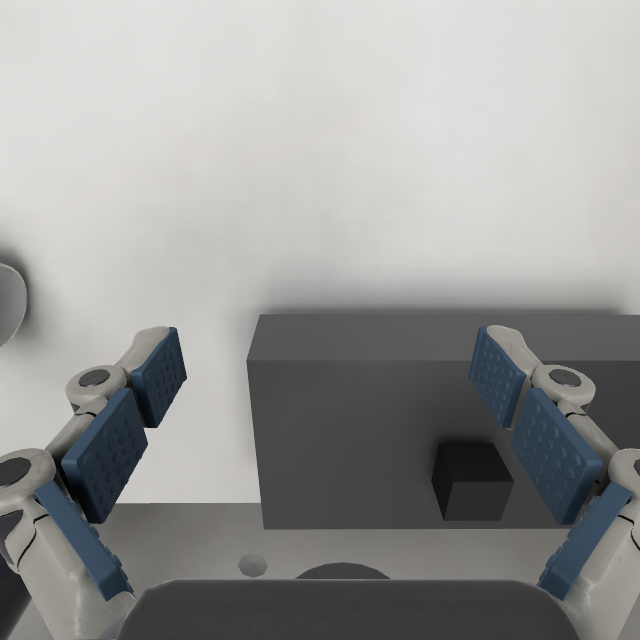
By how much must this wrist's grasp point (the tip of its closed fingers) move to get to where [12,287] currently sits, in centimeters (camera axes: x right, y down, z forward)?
(-22.9, -3.5, 13.9)

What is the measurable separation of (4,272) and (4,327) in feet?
0.14

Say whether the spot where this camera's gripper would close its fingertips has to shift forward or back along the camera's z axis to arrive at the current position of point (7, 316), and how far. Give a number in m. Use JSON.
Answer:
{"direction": "forward", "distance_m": 0.143}

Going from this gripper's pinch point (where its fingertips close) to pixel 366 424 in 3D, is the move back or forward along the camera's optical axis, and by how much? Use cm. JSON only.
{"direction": "forward", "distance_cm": 10.8}

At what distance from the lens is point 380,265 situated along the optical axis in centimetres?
27.5

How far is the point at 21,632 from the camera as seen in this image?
71.2cm

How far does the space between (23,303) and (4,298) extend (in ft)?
0.05

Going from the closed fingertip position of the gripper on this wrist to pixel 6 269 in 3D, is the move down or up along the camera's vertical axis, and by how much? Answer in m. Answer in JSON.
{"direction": "up", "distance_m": 0.047}

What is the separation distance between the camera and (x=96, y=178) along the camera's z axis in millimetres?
246

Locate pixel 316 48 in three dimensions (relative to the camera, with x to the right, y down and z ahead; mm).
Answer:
(-2, -154, 214)

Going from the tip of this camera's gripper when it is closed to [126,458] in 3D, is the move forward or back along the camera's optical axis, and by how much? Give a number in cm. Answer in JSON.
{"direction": "back", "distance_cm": 3.8}

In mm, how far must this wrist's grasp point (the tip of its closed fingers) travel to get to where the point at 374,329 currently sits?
122

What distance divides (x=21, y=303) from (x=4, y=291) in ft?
0.05

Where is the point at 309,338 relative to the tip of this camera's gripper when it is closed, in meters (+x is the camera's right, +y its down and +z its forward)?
(-0.009, 0.000, 0.106)

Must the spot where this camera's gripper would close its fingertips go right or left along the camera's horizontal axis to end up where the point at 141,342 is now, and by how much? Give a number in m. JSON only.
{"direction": "left", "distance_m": 0.061}

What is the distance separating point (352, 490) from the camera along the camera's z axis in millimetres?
277

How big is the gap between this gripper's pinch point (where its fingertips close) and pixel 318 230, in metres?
0.14

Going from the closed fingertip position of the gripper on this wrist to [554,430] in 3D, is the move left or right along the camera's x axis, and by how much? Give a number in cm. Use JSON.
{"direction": "right", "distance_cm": 5.4}

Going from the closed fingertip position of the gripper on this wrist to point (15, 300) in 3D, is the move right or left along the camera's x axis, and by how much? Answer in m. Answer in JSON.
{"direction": "left", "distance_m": 0.230}

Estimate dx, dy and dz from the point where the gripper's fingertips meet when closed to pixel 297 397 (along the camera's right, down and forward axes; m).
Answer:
(-0.017, 0.037, 0.097)
